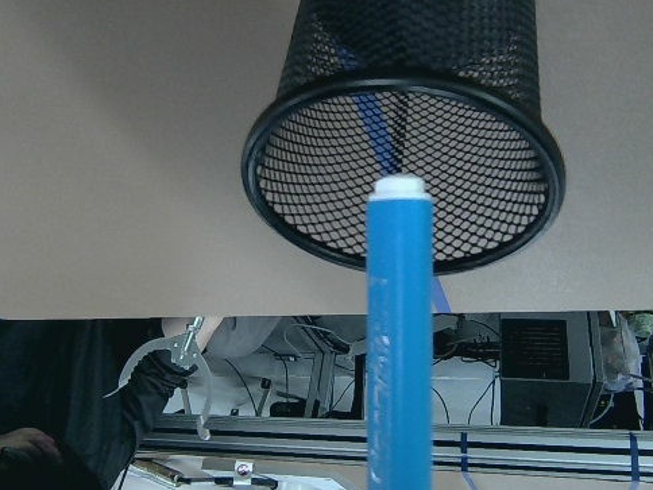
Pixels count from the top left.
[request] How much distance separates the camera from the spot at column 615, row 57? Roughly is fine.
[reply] 246 mm
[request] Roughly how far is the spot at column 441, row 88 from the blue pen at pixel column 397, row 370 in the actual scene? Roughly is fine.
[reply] 66 mm
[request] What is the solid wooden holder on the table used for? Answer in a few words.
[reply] It's black mesh, not solid wood.
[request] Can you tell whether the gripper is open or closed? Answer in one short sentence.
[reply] No, the gripper's fingers can't be seen clearly enough to tell.
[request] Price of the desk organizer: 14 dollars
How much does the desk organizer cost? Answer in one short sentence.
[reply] The desk organizer costs 14 dollars.
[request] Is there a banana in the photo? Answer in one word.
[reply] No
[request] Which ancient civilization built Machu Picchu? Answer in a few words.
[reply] The Inca civilization
